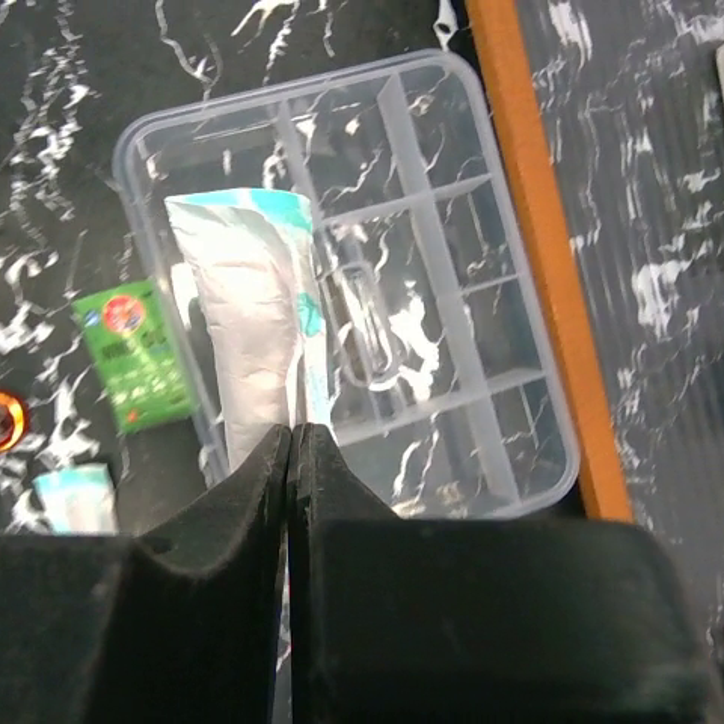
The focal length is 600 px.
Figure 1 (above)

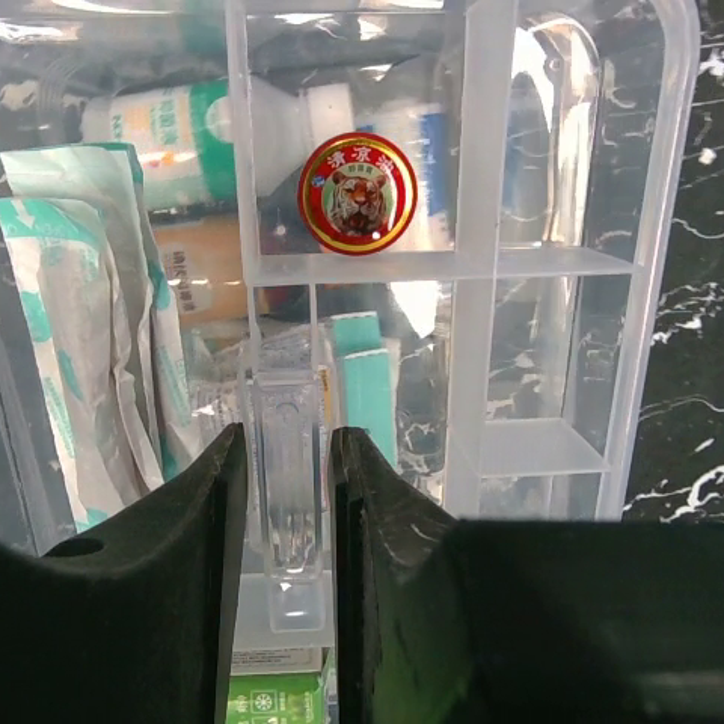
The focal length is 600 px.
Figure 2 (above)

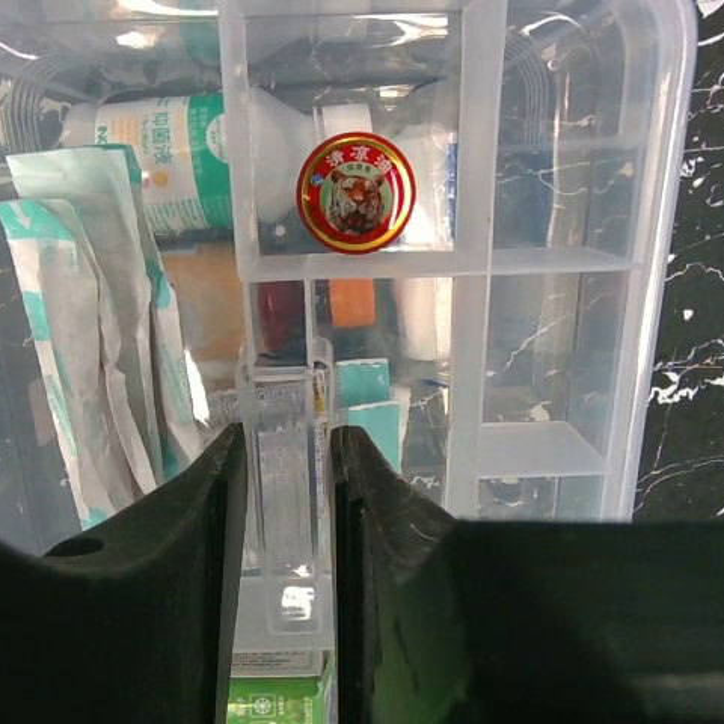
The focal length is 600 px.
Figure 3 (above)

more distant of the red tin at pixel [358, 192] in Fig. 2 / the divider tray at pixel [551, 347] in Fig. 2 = divider tray
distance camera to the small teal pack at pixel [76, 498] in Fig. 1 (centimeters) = 24.9
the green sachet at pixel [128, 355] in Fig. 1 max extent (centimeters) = 5.6
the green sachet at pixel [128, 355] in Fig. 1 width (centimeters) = 3.0
